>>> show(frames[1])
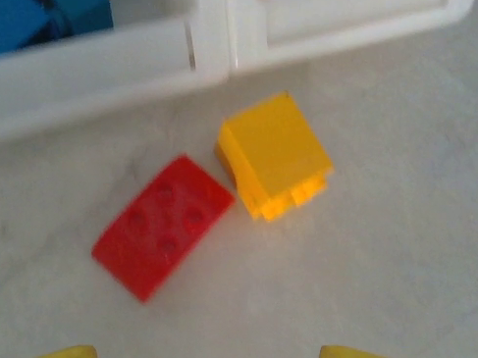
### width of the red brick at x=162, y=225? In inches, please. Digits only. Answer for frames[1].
1.2

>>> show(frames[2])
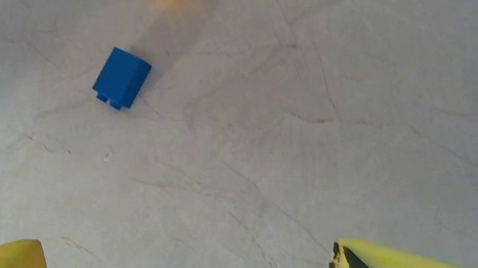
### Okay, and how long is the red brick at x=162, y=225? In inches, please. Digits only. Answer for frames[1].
2.3

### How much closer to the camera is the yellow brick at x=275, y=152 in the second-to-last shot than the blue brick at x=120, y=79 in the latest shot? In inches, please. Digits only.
6.0

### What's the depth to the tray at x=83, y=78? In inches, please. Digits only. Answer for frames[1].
5.7

